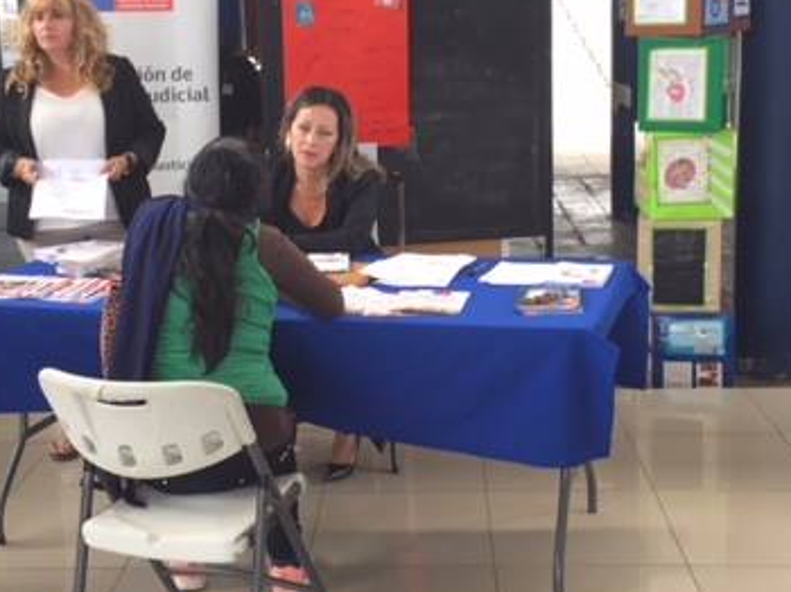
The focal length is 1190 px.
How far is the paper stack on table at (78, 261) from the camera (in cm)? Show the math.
Endpoints: (32, 257), (121, 255)
True span ≈ 24.3 cm
Span in pixels = √((121 − 32)² + (257 − 255)²) = 89 px
Depth = focal length × true span / span in pixels = 1190 × 24.3 / 89 = 324.9 cm
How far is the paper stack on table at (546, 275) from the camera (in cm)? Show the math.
Endpoints: (485, 272), (611, 275)
True span ≈ 31.6 cm
Span in pixels = √((611 − 485)² + (275 − 272)²) = 126 px
Depth = focal length × true span / span in pixels = 1190 × 31.6 / 126 = 298.4 cm
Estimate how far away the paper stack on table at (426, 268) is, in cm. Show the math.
Endpoints: (365, 268), (464, 269)
True span ≈ 25.7 cm
Span in pixels = √((464 − 365)² + (269 − 268)²) = 99 px
Depth = focal length × true span / span in pixels = 1190 × 25.7 / 99 = 308.9 cm
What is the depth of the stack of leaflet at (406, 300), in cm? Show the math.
Endpoints: (343, 300), (466, 306)
True span ≈ 28.4 cm
Span in pixels = √((466 − 343)² + (306 − 300)²) = 123 px
Depth = focal length × true span / span in pixels = 1190 × 28.4 / 123 = 274.8 cm
